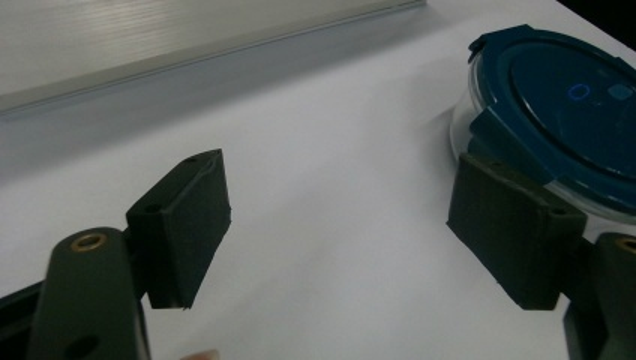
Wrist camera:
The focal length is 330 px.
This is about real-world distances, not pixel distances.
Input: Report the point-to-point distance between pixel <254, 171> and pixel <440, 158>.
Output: 13.9cm
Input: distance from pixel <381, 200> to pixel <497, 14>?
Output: 33.5cm
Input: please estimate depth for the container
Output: 17.5cm
